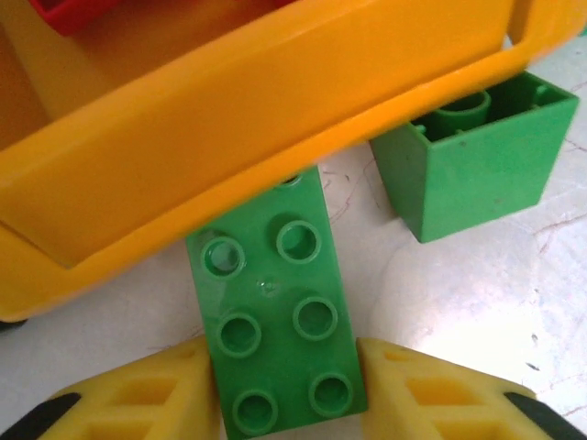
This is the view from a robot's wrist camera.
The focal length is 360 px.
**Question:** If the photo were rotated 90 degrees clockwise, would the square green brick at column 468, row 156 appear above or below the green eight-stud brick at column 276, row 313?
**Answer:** Below

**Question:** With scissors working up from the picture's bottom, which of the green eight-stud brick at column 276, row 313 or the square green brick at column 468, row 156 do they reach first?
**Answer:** The green eight-stud brick

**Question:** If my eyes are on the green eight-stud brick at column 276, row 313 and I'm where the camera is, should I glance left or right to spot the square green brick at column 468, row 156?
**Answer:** Right

